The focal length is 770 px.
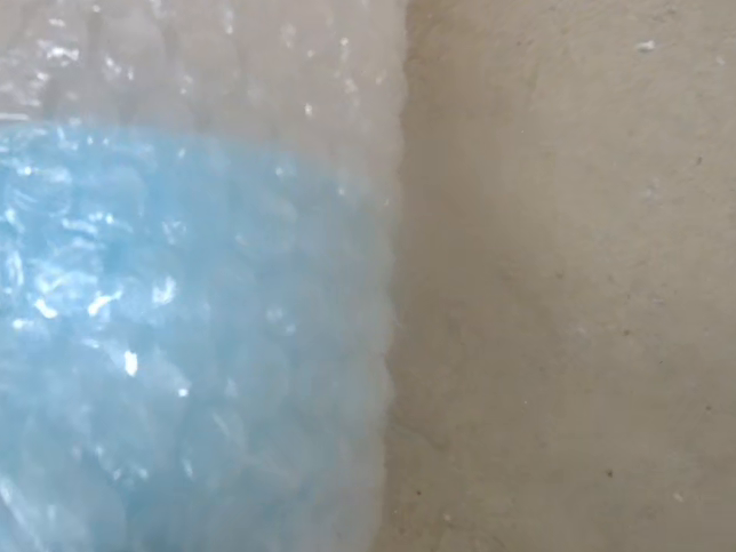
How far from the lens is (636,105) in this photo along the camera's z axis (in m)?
0.205

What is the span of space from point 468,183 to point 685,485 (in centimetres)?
7.2

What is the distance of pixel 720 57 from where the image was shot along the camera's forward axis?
8.27 inches

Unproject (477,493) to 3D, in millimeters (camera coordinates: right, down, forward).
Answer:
(20, 43, 186)

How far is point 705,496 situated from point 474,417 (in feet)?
0.153

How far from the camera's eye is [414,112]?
0.195m

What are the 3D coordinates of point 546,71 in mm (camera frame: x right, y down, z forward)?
(39, -46, 202)

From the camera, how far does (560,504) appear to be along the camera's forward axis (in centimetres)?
18.9

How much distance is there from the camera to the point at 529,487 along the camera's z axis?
0.188 m

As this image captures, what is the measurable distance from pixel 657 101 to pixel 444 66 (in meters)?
0.047

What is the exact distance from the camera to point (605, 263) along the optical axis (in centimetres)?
19.8

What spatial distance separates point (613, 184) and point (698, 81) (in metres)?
0.031

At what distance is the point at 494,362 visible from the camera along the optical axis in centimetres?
19.1

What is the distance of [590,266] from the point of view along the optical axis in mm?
198

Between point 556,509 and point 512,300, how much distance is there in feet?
0.136

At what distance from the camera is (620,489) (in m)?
0.192

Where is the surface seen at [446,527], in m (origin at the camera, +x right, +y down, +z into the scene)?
(0.013, 0.049, 0.184)

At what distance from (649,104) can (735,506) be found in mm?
82
